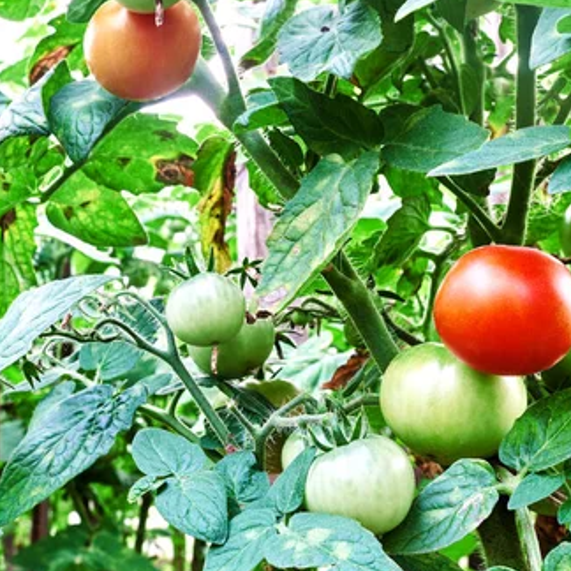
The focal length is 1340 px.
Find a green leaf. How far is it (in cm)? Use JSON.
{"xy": [22, 328], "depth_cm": 60.4}
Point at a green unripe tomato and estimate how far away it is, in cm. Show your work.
Pixel: (448, 404)
Opposite edges: (381, 386), (513, 422)
Apparent span = √((513 - 381)² + (422 - 386)²) = 137 px
True span ≈ 6.5 cm
Distance = focal length · true span / apparent span = 1340 · 6.5 / 137 = 63.6 cm
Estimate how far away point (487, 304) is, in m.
0.60
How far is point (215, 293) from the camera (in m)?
0.68
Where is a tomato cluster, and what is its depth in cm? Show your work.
Pixel: (219, 326)
Opposite edges: (178, 286), (259, 367)
Apparent span = √((259 - 178)² + (367 - 286)²) = 115 px
True span ≈ 5.9 cm
Distance = focal length · true span / apparent span = 1340 · 5.9 / 115 = 68.7 cm
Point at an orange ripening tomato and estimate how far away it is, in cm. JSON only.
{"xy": [508, 311], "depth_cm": 59.4}
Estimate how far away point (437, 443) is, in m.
0.64
